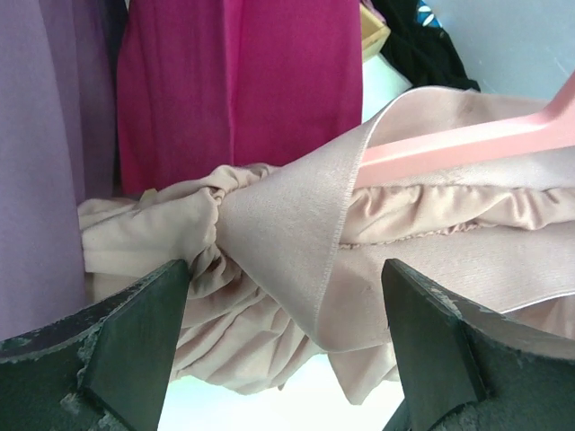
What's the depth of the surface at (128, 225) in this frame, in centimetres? It's about 15.1 centimetres away.
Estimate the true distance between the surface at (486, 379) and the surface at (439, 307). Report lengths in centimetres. It comes to 2.4 centimetres.
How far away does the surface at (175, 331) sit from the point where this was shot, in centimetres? 13.1 centimetres or so.
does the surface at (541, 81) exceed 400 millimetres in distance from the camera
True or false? true
